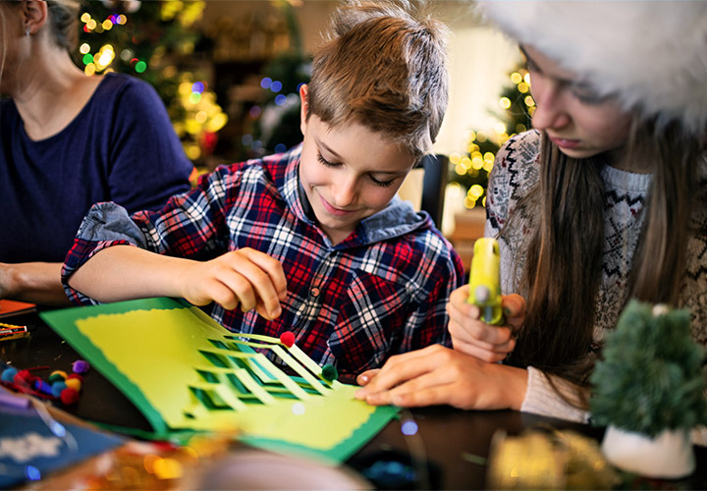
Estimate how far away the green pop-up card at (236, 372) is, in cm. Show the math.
Edges: (42, 314), (368, 441)
Real size ≈ 37.8 cm
Size in the image = √((368 - 42)² + (441 - 314)²) = 350 px
Focal length ≈ 620 px
Distance = focal length × real size / size in the image = 620 × 37.8 / 350 = 67.0 cm
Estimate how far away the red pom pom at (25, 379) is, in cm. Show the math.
Edges: (16, 373), (32, 385)
Real size ≈ 2.2 cm
Size in the image = √((32 - 16)² + (385 - 373)²) = 20 px
Distance = focal length × real size / size in the image = 620 × 2.2 / 20 = 68.2 cm
